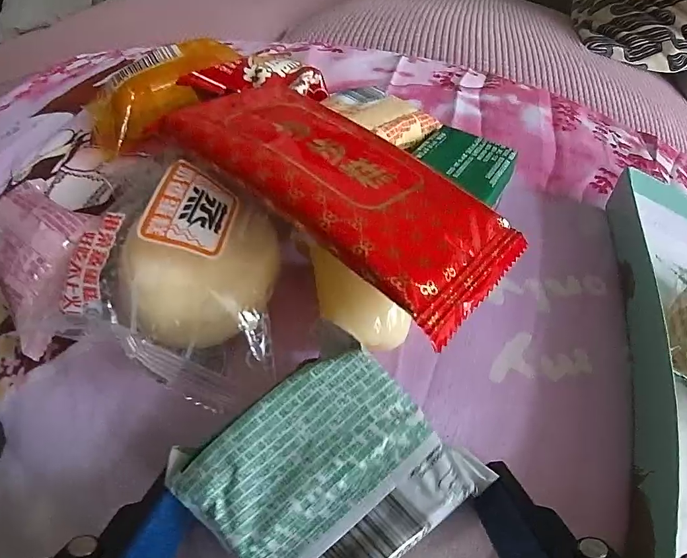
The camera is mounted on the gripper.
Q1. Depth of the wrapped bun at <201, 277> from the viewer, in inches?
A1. about 4 in

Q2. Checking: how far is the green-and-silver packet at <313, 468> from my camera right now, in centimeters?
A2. about 8 cm

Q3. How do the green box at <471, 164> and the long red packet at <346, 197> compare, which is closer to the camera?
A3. the long red packet

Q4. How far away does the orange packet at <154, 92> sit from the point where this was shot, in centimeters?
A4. about 20 cm

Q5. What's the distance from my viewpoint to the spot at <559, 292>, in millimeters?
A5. about 155 mm

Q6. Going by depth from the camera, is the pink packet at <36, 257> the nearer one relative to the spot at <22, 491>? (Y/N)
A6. N

